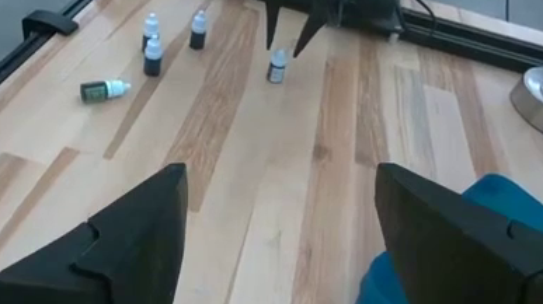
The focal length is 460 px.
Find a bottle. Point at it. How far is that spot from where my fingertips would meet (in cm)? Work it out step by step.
Where the fingertips would meet: pixel (282, 180), depth ≈ 10.9 cm
Bottle: pixel (98, 91), depth ≈ 45.3 cm
Ahead = object depth − fingertip depth = 45.3 − 10.9 = 34.4 cm
Right of the fingertips ≈ -14.9 cm
Down from the fingertips ≈ -2.9 cm
Total distance = √(ahead² + right² + down²) = √(34.4² + (-14.9)² + (-2.9)²) = 37.6 cm
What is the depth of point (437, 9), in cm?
75.8
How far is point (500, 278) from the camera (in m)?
0.063
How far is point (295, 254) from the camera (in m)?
0.369
